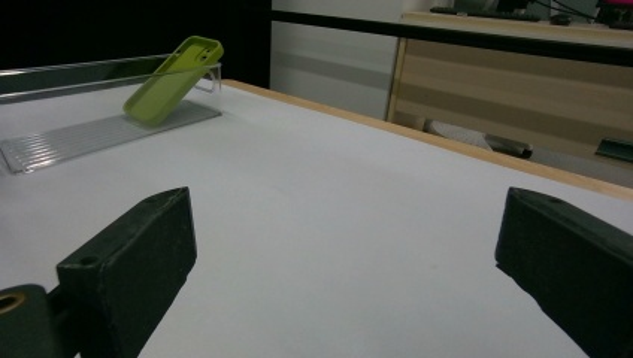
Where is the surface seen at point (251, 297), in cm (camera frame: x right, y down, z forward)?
(-4.0, 7.3, 20.0)

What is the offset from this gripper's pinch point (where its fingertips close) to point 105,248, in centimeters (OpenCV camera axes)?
(-4.9, 0.7, -5.1)

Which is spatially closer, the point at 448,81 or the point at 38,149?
the point at 38,149

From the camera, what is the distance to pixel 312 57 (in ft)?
5.515

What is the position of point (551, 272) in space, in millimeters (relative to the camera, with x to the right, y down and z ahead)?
(56, 22, 77)

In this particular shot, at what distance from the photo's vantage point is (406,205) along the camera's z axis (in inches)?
11.87

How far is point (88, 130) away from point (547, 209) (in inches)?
16.18

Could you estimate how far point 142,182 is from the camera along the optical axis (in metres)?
0.306

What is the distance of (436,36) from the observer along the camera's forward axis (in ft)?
3.411

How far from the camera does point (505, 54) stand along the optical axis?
1.210 metres

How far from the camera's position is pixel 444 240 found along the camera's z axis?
10.21 inches

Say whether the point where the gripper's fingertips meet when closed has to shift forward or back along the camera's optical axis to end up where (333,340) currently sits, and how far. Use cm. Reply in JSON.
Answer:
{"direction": "forward", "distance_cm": 6.6}

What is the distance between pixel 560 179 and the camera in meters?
0.402

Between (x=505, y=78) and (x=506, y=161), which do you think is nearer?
(x=506, y=161)

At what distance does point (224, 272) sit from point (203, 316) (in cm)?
3.5

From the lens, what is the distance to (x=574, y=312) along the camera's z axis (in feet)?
0.235

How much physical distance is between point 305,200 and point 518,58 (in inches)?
49.58

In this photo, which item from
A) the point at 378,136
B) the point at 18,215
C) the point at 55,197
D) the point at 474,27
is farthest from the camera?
the point at 474,27

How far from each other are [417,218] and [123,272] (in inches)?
10.08

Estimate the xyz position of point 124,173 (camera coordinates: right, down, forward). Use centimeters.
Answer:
(-18.9, -0.5, 31.8)

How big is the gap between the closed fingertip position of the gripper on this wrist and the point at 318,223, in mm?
160

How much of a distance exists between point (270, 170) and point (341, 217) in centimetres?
10.1

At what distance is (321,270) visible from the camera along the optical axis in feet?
0.732

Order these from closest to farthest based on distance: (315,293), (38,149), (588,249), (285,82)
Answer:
(588,249) → (315,293) → (38,149) → (285,82)

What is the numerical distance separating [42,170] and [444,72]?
139.7 centimetres

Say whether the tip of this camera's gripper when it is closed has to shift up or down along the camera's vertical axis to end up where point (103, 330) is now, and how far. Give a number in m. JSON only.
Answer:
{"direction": "down", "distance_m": 0.021}

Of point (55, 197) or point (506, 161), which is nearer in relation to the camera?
point (55, 197)
